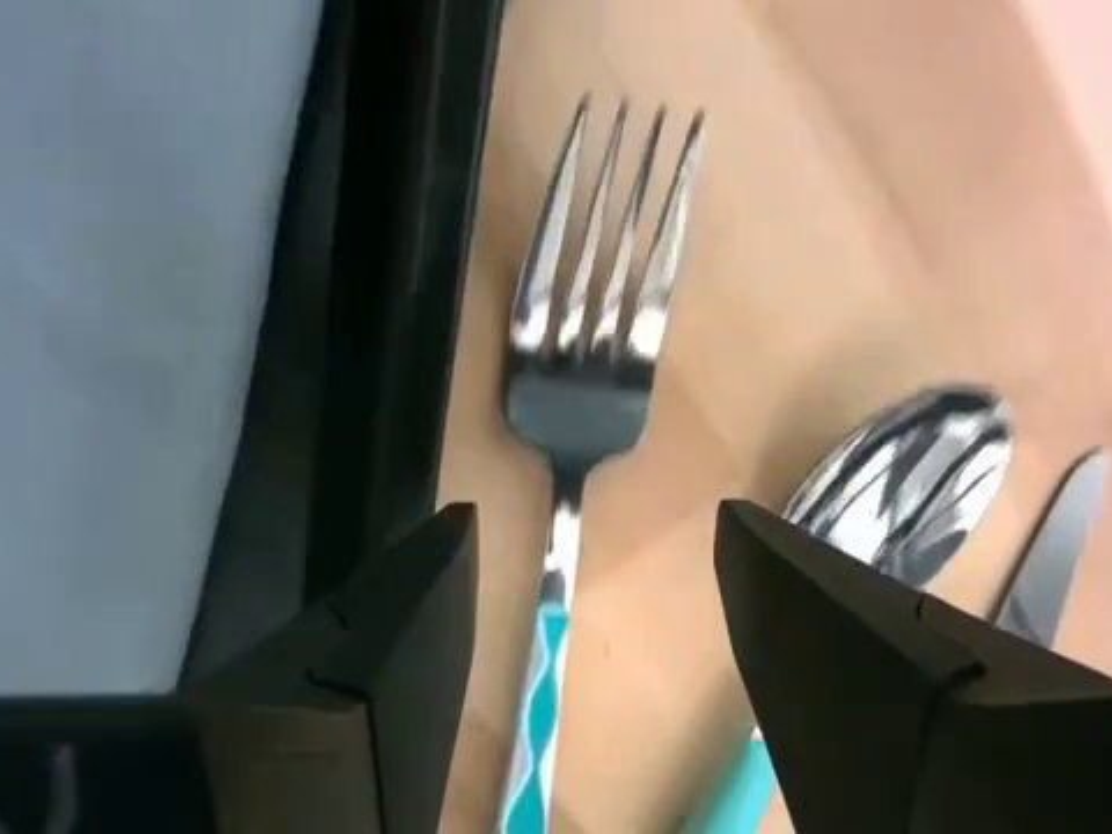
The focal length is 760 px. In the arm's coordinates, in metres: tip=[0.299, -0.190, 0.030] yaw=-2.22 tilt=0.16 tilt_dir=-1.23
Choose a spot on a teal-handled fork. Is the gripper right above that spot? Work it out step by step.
Teal-handled fork: at (589, 276)
Spot straight below the gripper: (581, 462)
Offset right in the picture ≈ 0.002 m
Offset up in the picture ≈ 0.035 m
Picture right, in the arm's axes = (cos(yaw), sin(yaw)) = (cos(-2.22), sin(-2.22)) = (-0.605, -0.797)
Picture up, in the arm's axes = (-sin(yaw), cos(yaw)) = (0.797, -0.605)
Move = offset right × picture right + offset up × picture up = 0.002 × (-0.605, -0.797) + 0.035 × (0.797, -0.605) = (0.027, -0.023) m
Goal = tip + move = (0.299, -0.190) + (0.027, -0.023) = (0.326, -0.213) m
Length of the move = √(0.027² + (-0.023)²) = 0.035 m
Lined up (within 0.02 m)? 0.035 ≥ 0.02, so no
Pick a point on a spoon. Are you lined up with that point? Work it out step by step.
Spoon: at (909, 473)
Spot straight below the gripper: (581, 462)
Offset right in the picture ≈ 0.065 m
Offset up in the picture ≈ -0.003 m
Picture right, in the arm's axes = (cos(yaw), sin(yaw)) = (cos(-2.22), sin(-2.22)) = (-0.605, -0.797)
Picture up, in the arm's axes = (-sin(yaw), cos(yaw)) = (0.797, -0.605)
Move = offset right × picture right + offset up × picture up = 0.065 × (-0.605, -0.797) + (-0.003) × (0.797, -0.605) = (-0.042, -0.050) m
Goal = tip + move = (0.299, -0.190) + (-0.042, -0.050) = (0.257, -0.240) m
Length of the move = √((-0.042)² + (-0.050)²) = 0.065 m
Lined up (within 0.02 m)? 0.065 ≥ 0.02, so no
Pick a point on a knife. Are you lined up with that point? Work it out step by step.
Knife: at (1048, 545)
Spot straight below the gripper: (581, 462)
Offset right in the picture ≈ 0.108 m
Offset up in the picture ≈ -0.025 m
Picture right, in the arm's axes = (cos(yaw), sin(yaw)) = (cos(-2.22), sin(-2.22)) = (-0.605, -0.797)
Picture up, in the arm's axes = (-sin(yaw), cos(yaw)) = (0.797, -0.605)
Move = offset right × picture right + offset up × picture up = 0.108 × (-0.605, -0.797) + (-0.025) × (0.797, -0.605) = (-0.085, -0.071) m
Goal = tip + move = (0.299, -0.190) + (-0.085, -0.071) = (0.214, -0.261) m
Length of the move = √((-0.085)² + (-0.071)²) = 0.111 m
Lined up (within 0.02 m)? 0.111 ≥ 0.02, so no
